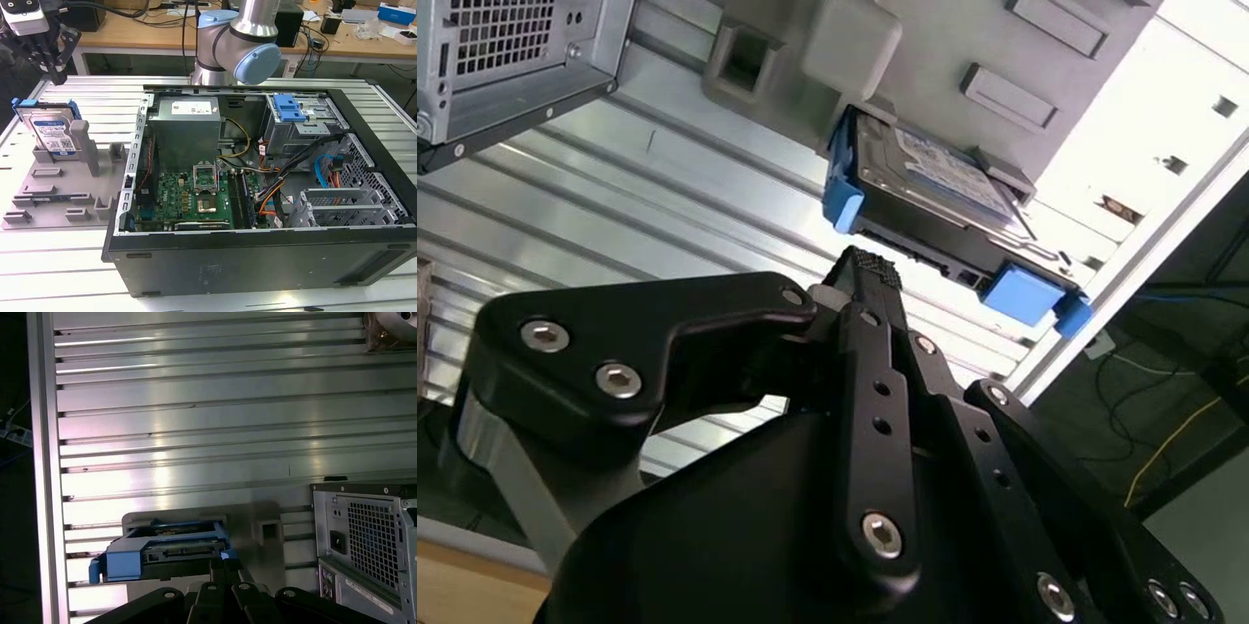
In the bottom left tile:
The disk at (163, 549) and pixel (243, 351) sit about 30.3 centimetres from each other.
Comparing pixel (375, 475) with the disk at (163, 549), the nearer to the camera is the disk at (163, 549).
The distance between the lens and pixel (399, 456) is 37.3 centimetres.
Pixel (243, 351) and pixel (372, 526) differ in depth, and the closer of them is pixel (372, 526).
Pixel (329, 535) lies at roughly 34.5 centimetres from the camera.
The photo places pixel (76, 427) at a depth of 36.6 centimetres.
In this image, the depth of pixel (44, 564) is roughly 35.5 centimetres.
